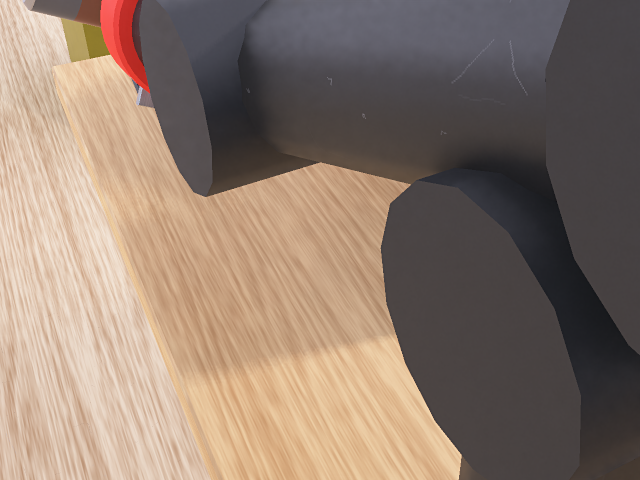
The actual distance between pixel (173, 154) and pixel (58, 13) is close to 0.263m.
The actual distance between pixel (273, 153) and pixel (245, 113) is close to 0.023m.
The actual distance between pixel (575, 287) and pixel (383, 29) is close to 0.091m.
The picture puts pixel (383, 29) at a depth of 0.222m.
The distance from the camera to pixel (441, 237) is 0.198m.
